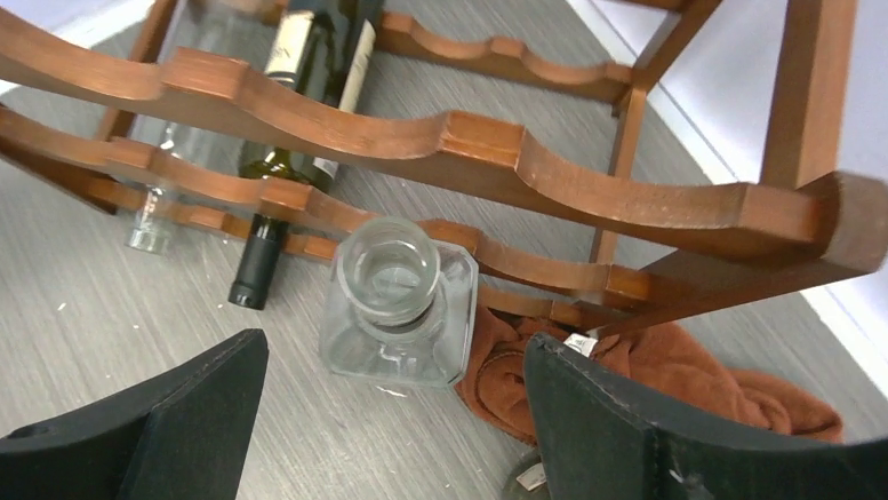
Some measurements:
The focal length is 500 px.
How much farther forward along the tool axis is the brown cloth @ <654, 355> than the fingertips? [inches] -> Moving straight along its axis, the tool tip reaches the level of the brown cloth @ <654, 355> after 4.3 in.
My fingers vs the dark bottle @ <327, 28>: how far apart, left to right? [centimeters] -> Centering the tool tip on the dark bottle @ <327, 28> calls for a sideways translation of 5.2 cm left.
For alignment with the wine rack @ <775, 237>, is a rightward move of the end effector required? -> Yes.
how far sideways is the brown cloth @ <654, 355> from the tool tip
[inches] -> Measured sideways from the fingers, the position of the brown cloth @ <654, 355> is 7.5 in right.
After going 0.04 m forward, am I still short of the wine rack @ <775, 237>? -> No.
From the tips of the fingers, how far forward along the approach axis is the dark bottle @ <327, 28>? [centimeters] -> The dark bottle @ <327, 28> lies ahead of the gripper tips, along the gripper axis, by 30.5 cm.
